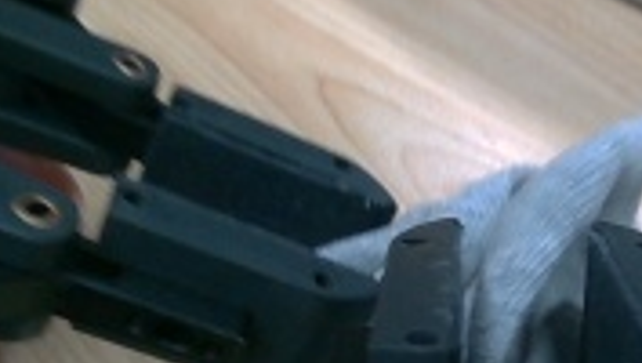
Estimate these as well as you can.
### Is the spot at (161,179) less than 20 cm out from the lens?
Yes.

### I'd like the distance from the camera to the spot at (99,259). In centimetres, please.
10.6 cm.

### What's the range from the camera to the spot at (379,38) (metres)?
0.199 m.

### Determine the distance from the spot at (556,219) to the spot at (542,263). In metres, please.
0.006 m.

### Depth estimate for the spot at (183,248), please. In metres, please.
0.103 m.

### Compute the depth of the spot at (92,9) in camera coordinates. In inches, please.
8.9 in.

